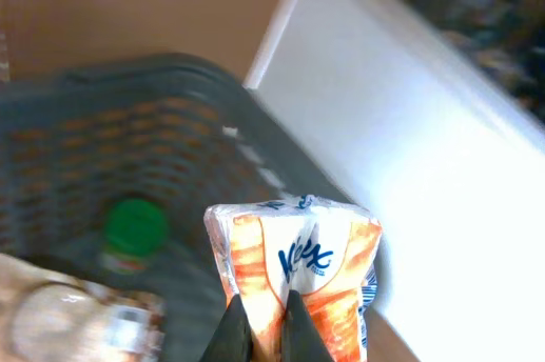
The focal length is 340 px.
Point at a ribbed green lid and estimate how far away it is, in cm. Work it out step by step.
Pixel: (136, 226)
Edges: (108, 219), (167, 236)
Apparent size = √((167 − 108)² + (236 − 219)²) = 61 px
Physical size ≈ 6.8 cm
Distance from the camera = focal length × physical size ÷ apparent size = 340 × 6.8 ÷ 61 = 37.9 cm
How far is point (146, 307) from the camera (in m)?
0.420
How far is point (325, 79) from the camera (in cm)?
57.6
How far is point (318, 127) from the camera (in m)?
0.616
